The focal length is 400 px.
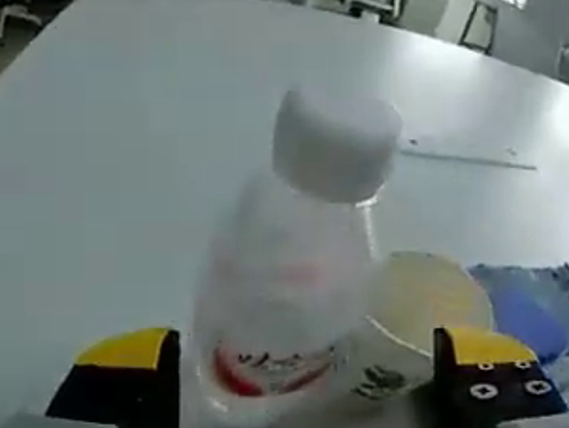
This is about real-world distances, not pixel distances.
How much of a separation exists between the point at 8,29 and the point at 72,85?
8.282 ft

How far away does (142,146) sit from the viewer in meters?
0.334

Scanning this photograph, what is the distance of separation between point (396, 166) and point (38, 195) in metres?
0.342

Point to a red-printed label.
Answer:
(274,372)

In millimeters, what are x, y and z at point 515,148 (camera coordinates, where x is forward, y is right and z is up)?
(539, 358, 94)

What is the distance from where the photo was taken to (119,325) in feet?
0.695

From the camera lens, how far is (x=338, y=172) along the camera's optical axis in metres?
0.084

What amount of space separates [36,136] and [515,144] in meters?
0.644

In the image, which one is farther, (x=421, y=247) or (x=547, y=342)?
(x=421, y=247)

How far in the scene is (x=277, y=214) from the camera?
0.309 ft

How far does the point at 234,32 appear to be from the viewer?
60.3 cm

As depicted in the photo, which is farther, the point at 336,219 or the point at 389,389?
the point at 389,389

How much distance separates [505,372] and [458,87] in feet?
2.365

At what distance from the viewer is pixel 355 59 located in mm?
641

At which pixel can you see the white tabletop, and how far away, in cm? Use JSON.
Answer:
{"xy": [108, 144], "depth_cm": 32.5}

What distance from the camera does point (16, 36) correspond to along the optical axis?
1.929 m

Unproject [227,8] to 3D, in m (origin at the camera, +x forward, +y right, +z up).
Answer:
(0.709, -0.119, 0.402)

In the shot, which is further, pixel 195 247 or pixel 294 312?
pixel 195 247

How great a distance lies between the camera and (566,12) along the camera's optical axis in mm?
2105

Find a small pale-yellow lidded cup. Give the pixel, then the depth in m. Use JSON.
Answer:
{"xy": [419, 317], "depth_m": 0.177}
